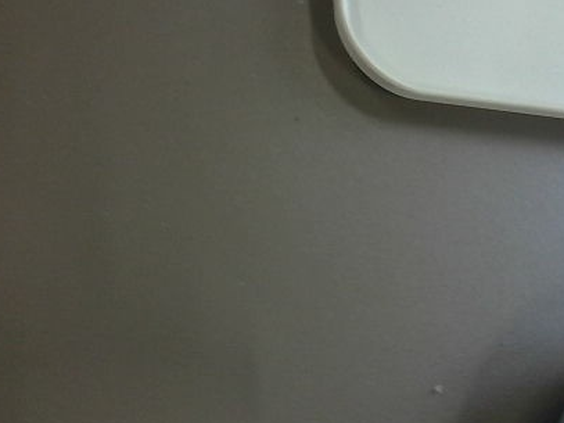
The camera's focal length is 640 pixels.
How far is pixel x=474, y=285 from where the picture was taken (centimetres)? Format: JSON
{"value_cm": 29}
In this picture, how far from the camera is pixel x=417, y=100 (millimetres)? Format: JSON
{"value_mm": 307}
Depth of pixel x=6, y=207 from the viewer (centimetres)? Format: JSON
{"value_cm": 25}
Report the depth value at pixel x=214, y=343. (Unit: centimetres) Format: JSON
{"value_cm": 25}
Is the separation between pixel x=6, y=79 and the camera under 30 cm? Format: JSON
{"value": true}
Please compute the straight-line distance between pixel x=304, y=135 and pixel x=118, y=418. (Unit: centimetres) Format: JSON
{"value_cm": 14}
